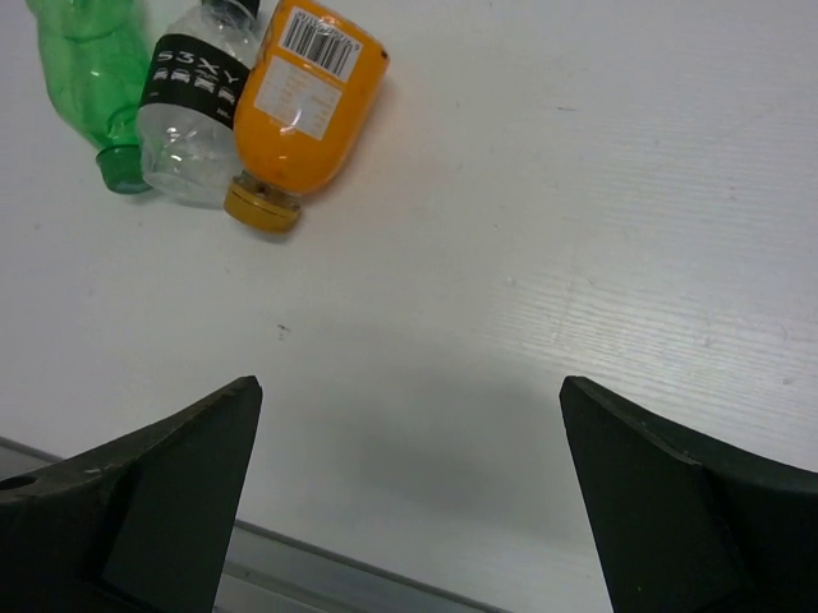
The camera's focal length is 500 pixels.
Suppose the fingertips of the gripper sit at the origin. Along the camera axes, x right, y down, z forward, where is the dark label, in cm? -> -11.7, -14.9, 11.8
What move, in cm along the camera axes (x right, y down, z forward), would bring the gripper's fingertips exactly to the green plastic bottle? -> -19.6, -17.9, 15.9
